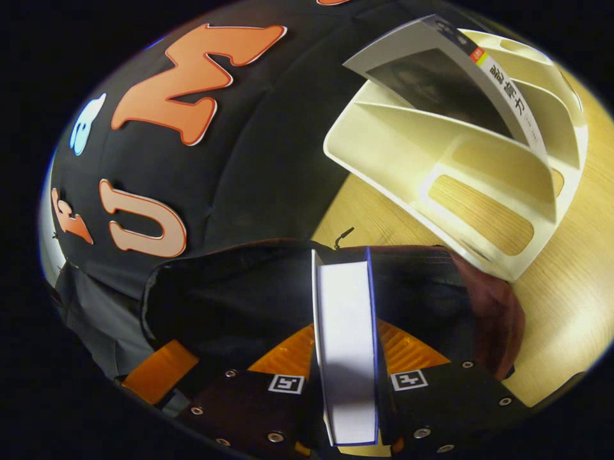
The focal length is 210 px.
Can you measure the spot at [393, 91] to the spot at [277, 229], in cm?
About 45 centimeters
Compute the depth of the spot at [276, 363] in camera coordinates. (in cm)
About 8 centimeters
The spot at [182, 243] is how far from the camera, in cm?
About 49 centimeters
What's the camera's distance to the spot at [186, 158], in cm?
About 36 centimeters
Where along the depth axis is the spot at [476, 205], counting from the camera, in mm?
About 187 millimeters
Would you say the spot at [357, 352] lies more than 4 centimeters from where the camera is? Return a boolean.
True
